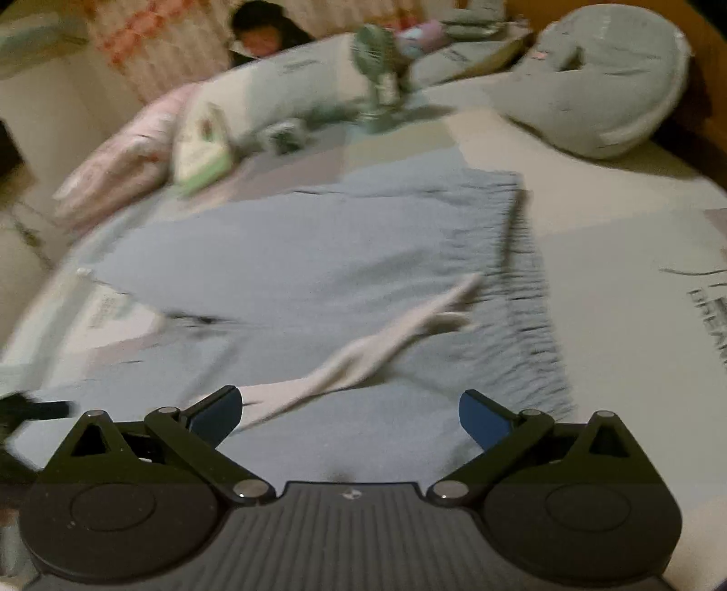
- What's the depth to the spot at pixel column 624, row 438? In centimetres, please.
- Its depth is about 5.9 centimeters.
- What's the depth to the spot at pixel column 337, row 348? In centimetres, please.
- Its depth is about 23.3 centimeters.
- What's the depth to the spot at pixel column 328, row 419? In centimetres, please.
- Its depth is about 20.5 centimeters.
